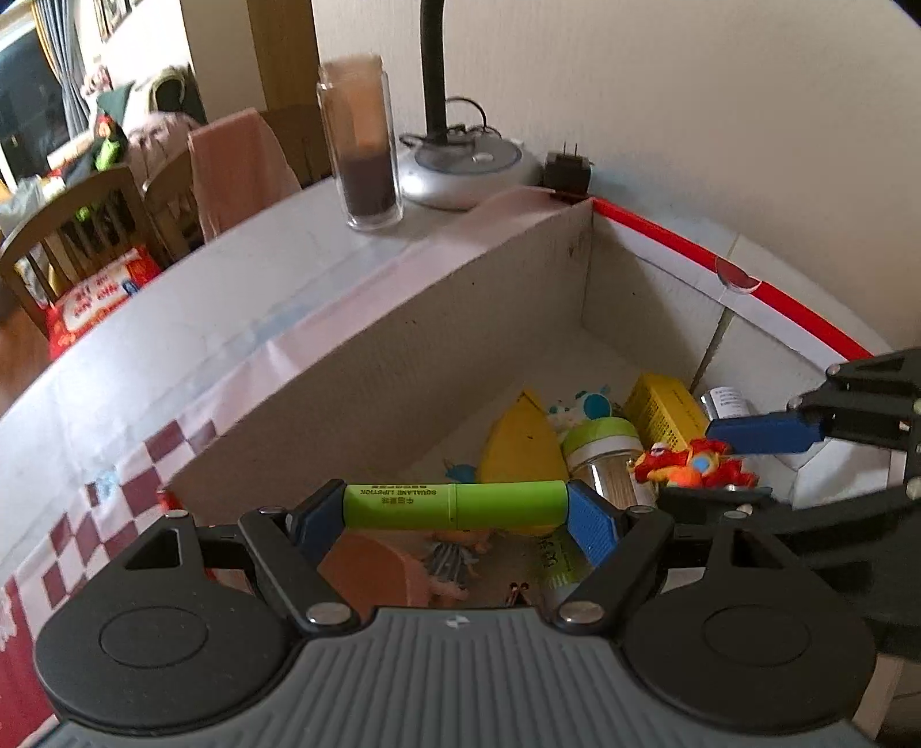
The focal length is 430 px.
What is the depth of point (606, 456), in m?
0.200
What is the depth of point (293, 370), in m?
0.303
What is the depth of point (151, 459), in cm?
25.5
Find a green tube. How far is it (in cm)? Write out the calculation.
Location: (449, 504)
Edges: (455, 484), (456, 529)
Size in the image = sqrt((456 - 455)^2 + (529 - 484)^2) = 45 px
Actual size: about 1.5 cm
Distance = focal length * actual size / size in the image = 430 * 1.5 / 45 = 14.3 cm
